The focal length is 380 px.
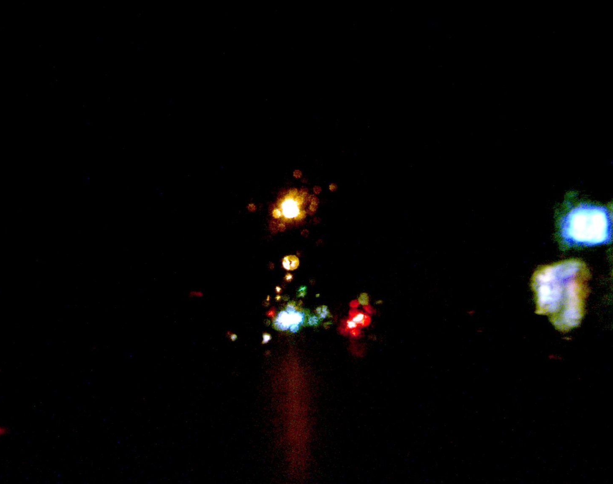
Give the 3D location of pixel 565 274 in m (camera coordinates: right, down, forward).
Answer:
(7.68, 0.99, 11.79)

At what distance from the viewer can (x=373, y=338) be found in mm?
19563

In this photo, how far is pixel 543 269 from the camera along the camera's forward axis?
1244 cm

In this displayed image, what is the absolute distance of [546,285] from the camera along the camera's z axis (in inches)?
495

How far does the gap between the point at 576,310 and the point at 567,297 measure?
77 centimetres

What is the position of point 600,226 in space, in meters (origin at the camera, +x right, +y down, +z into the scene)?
(7.44, -0.34, 10.33)

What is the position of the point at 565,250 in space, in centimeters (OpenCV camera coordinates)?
(762, 31, 1184)

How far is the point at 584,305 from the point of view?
10785 mm

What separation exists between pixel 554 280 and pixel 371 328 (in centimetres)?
929

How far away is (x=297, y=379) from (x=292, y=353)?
6895mm

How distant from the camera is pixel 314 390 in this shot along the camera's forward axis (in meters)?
8.21

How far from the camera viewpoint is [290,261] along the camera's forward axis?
51.7 m

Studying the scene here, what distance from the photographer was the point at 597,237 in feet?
33.7

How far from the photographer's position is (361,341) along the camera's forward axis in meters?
22.8

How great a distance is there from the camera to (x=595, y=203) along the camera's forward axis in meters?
10.9
